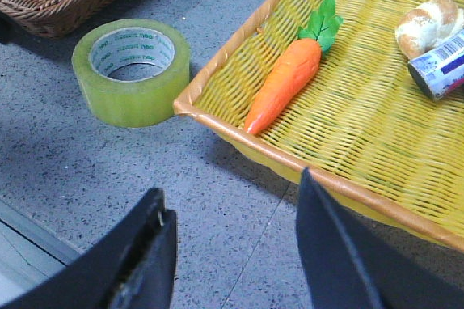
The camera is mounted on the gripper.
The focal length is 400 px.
If you edit the photo so the small bottle seen at <441, 69> and the orange toy carrot trade places, would the small bottle seen at <441, 69> then be on the left or right of the orange toy carrot? Left.
If the tape were stacked directly on top of the small bottle seen at <441, 69>, which way would the tape have to shift sideways in the image: right or left? Right.
Moving the center of a region of interest from the tape over to the orange toy carrot, is the horizontal move to the right or left? Right.
